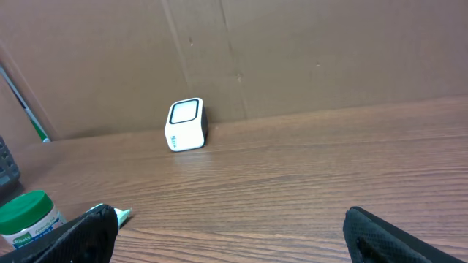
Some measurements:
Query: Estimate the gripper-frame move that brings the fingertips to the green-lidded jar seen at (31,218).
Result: Go 282 millimetres to the left, 177 millimetres down and 175 millimetres forward.
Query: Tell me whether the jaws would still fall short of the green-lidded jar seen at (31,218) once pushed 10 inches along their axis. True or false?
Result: False.
